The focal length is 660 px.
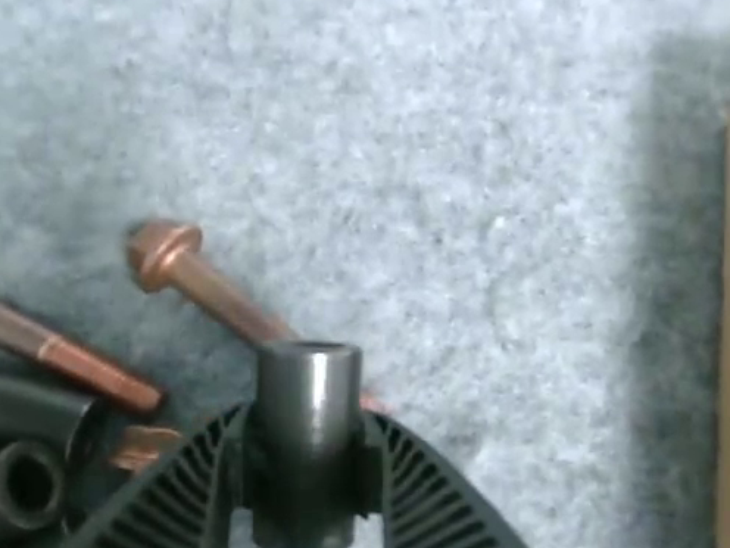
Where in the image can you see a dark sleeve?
[311, 386]

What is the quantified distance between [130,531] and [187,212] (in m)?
0.10

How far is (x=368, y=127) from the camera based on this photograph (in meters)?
0.18

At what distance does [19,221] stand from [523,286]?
129 millimetres

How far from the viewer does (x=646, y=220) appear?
179 millimetres

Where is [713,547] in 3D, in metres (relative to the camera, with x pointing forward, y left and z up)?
(0.147, -0.077, -0.060)

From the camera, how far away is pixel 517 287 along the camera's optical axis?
0.17 metres

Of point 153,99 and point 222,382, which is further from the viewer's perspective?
point 153,99

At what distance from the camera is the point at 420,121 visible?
0.19m

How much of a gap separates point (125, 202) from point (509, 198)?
0.10m

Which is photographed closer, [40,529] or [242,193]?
[40,529]

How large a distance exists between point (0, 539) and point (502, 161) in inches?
5.80

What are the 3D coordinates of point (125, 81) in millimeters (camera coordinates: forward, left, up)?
(187, 67, 54)

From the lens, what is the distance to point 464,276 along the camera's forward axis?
0.17 meters

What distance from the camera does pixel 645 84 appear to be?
7.73 inches

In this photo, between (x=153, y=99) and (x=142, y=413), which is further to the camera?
(x=153, y=99)

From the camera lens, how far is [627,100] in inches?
7.62

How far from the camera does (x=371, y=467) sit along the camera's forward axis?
114mm
